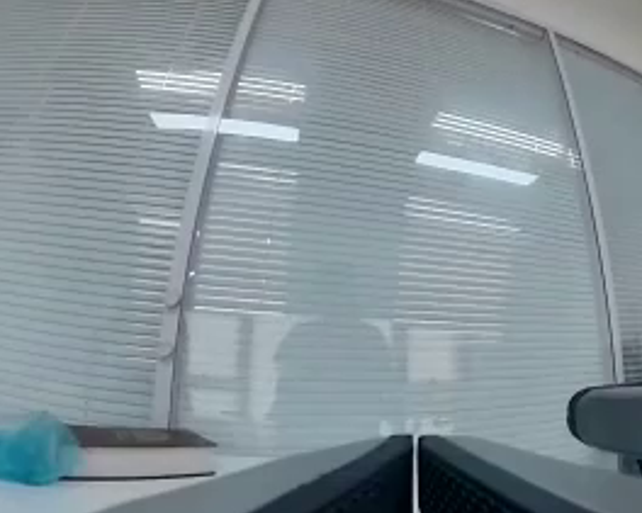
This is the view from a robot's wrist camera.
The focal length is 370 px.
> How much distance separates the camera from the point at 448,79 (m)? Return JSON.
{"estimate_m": 1.031}
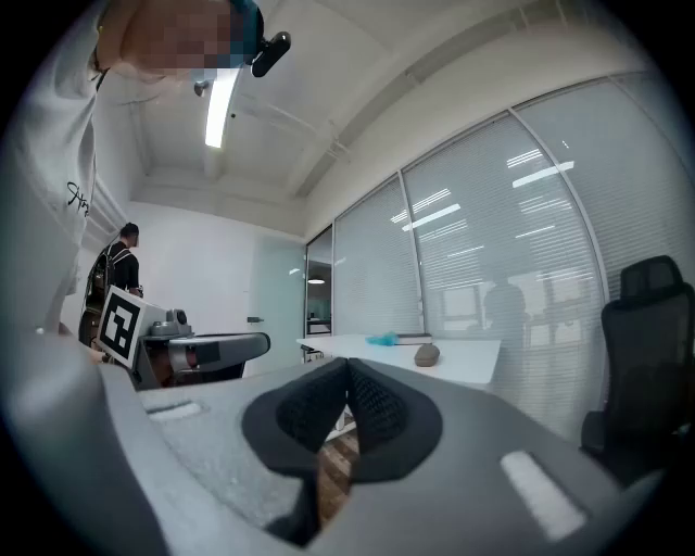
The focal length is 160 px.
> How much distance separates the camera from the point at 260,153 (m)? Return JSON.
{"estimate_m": 2.160}
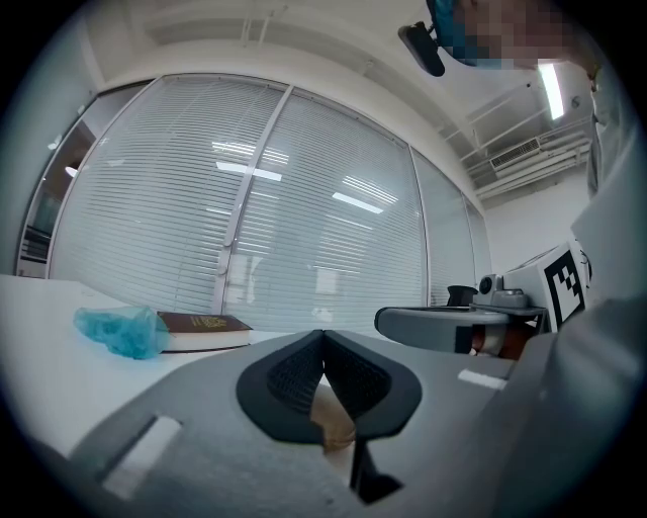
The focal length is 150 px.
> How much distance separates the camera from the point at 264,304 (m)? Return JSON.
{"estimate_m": 0.525}
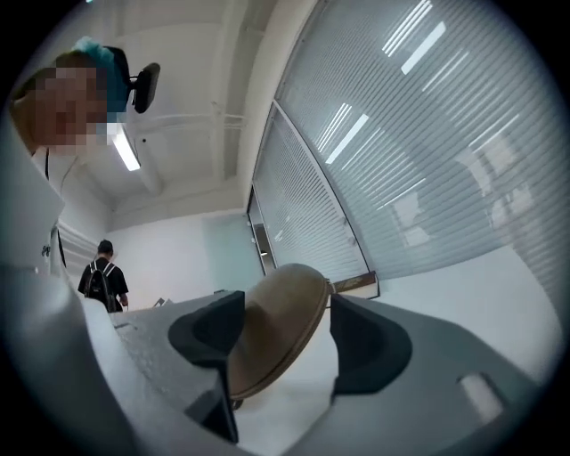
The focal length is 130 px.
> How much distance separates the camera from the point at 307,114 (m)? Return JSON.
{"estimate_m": 0.673}
